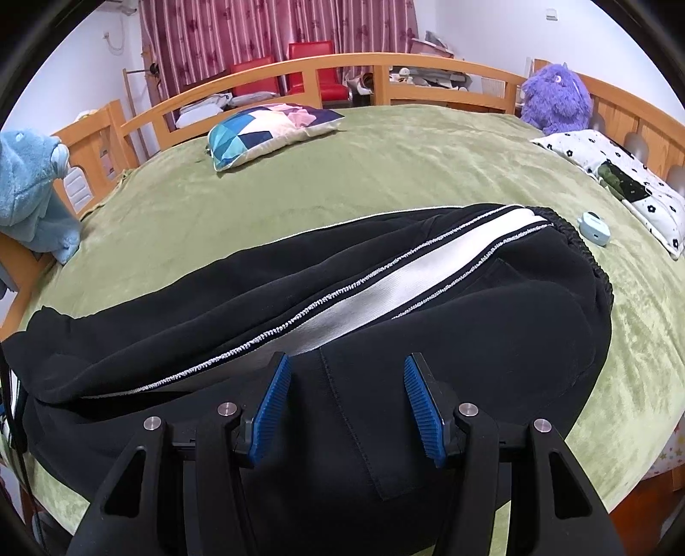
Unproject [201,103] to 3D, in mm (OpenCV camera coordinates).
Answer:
(-1098, -1418, 1380)

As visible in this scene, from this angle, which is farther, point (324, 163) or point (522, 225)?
point (324, 163)

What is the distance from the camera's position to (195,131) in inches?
31.64

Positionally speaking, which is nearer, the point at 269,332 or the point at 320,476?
the point at 320,476

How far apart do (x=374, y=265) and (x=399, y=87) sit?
1.04 meters

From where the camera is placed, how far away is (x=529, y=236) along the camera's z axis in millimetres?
197

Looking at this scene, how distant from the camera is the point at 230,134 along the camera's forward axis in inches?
19.92

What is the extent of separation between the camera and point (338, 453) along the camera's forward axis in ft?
0.35

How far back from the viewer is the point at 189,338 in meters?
0.15

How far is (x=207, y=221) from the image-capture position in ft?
1.22

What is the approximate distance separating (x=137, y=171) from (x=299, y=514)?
1.23 meters

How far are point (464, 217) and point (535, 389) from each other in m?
0.17

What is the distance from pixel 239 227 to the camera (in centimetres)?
34.5

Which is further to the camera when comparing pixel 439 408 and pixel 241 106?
pixel 241 106

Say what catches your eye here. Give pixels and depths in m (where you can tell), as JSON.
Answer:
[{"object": "patterned pillow", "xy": [269, 132], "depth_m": 0.523}, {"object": "purple plush toy", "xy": [556, 99]}, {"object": "green bedspread", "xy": [385, 170], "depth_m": 0.436}, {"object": "small light-blue case", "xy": [592, 226]}, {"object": "blue plush toy", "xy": [30, 188]}]

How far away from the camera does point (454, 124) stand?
28.34 inches

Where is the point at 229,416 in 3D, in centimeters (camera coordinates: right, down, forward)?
(-3.8, 4.0, 7.2)

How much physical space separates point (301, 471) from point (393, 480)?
4.2 centimetres
